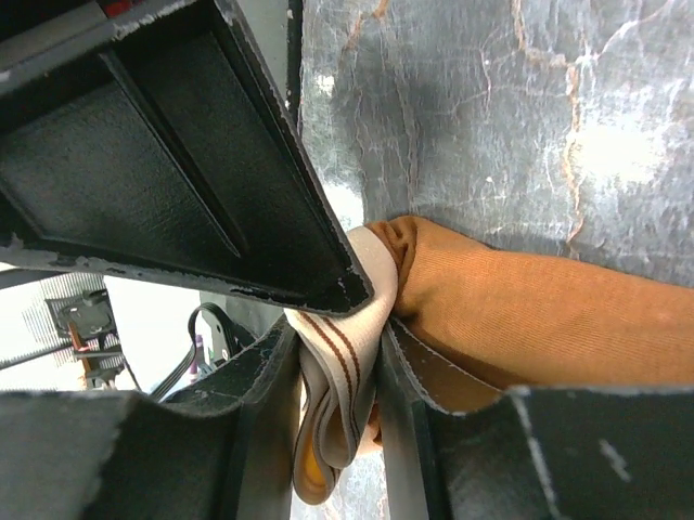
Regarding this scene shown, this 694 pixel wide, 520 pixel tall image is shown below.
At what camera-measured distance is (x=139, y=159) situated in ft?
0.280

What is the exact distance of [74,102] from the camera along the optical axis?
0.078 m

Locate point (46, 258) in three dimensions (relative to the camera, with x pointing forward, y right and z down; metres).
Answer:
(0.079, -0.057, 0.000)

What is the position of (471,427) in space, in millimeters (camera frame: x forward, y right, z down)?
(44, 13, 17)

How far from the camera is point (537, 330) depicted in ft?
0.324

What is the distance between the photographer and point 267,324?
240 mm

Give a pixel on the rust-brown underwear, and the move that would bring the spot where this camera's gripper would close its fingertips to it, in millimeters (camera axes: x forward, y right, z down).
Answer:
(542, 314), offset (-51, 48, -8)

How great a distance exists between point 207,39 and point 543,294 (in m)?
0.090

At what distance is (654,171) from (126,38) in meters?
0.098

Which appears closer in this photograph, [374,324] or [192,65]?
[192,65]

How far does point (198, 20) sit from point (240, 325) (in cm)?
22.1

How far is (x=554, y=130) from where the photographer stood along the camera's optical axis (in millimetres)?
92

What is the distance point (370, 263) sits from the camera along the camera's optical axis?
12.1 centimetres

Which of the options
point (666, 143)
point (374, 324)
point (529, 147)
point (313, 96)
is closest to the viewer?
point (666, 143)

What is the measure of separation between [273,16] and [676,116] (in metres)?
0.138

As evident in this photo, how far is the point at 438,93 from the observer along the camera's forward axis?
0.370 ft

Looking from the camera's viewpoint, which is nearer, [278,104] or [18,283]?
[278,104]

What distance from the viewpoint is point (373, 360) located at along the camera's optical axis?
0.125 m
